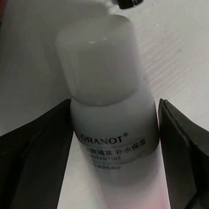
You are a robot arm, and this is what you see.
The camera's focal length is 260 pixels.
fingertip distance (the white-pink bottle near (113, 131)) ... 3.1 cm
